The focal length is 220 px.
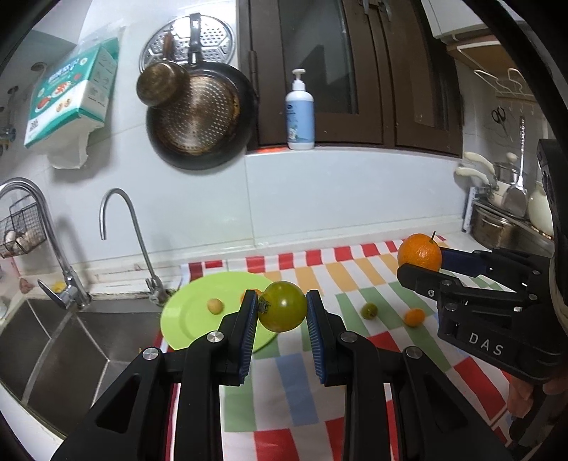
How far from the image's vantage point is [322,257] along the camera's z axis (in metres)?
0.50

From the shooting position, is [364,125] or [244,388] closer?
[244,388]

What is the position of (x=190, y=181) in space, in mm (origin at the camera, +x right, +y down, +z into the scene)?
(-189, -123, 414)

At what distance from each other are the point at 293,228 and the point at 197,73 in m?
0.39

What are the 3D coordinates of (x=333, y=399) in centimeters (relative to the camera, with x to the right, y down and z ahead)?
(6.2, 18.9, 20.4)

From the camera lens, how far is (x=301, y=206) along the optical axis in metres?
0.48

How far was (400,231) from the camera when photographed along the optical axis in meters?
0.53

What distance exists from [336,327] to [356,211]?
18.28 inches

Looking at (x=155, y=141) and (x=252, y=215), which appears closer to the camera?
(x=155, y=141)

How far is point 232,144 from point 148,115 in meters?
0.18

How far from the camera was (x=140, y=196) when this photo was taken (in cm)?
40.4

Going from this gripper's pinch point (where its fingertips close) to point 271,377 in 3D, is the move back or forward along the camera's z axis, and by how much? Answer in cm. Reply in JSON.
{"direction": "forward", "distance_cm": 11.1}

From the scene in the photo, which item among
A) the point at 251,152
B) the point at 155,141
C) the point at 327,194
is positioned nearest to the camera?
the point at 155,141

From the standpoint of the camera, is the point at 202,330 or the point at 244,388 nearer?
the point at 244,388

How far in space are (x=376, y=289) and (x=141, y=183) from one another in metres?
0.54

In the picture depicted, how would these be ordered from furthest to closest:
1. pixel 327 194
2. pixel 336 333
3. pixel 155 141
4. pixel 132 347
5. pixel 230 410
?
pixel 327 194 → pixel 155 141 → pixel 132 347 → pixel 230 410 → pixel 336 333

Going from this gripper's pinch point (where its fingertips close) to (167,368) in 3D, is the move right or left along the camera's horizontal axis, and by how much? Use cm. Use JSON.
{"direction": "left", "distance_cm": 4.0}

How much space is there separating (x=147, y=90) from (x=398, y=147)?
61.7cm

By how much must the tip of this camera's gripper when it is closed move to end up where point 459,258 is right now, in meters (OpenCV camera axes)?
(0.146, -0.020, 0.004)

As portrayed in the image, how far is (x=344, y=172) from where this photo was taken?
46.1 cm

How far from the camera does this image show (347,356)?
67mm

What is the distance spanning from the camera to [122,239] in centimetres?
43.5

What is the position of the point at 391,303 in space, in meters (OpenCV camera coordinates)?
(0.198, 0.112, 0.347)

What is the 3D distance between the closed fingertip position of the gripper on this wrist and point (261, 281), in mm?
286

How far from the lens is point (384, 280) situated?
40.9 centimetres

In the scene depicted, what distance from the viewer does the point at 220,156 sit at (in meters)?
0.38

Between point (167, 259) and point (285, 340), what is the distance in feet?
1.11
